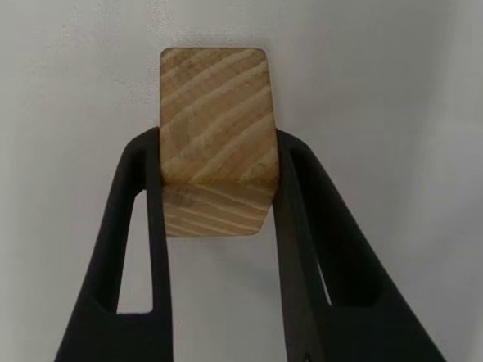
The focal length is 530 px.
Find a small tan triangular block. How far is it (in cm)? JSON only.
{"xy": [219, 113], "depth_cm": 11.6}
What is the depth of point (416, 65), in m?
0.132
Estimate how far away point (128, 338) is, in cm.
7.7
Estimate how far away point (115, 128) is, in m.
0.147
